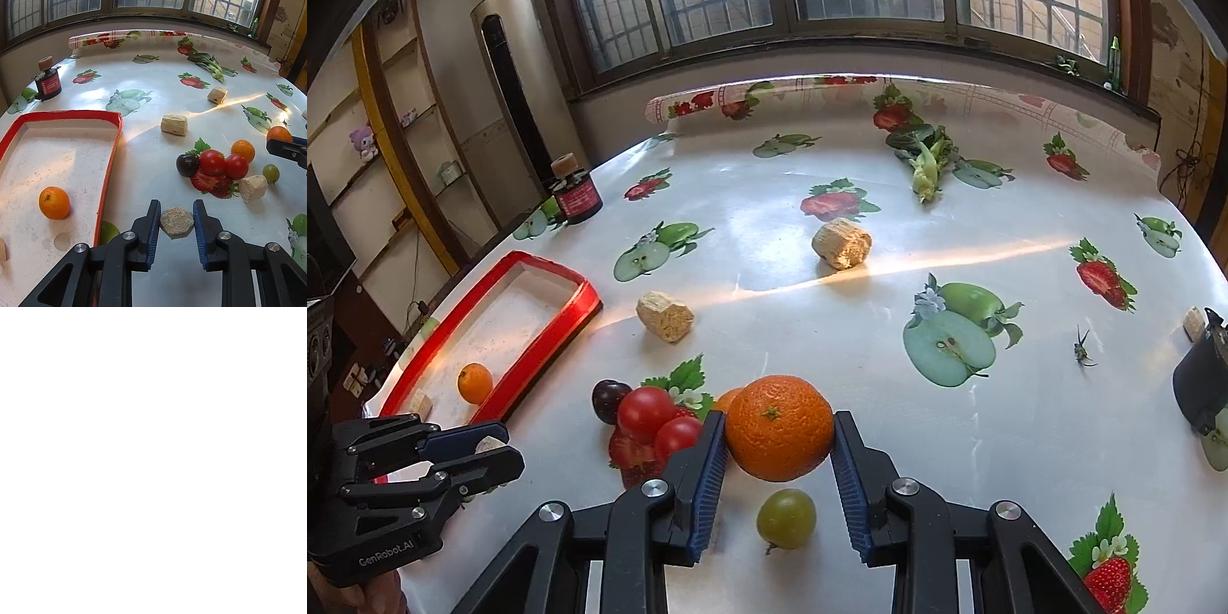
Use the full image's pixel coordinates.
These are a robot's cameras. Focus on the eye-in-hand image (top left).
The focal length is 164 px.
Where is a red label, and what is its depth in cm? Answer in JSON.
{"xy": [47, 85], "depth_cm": 23.7}
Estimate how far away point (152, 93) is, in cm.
30.0
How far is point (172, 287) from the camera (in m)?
0.120
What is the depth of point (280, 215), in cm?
18.1
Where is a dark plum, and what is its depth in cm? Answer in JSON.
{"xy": [187, 165], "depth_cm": 18.3}
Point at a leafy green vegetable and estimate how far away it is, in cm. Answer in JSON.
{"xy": [211, 65], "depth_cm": 41.6}
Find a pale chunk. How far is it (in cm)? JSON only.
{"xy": [253, 188], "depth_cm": 17.2}
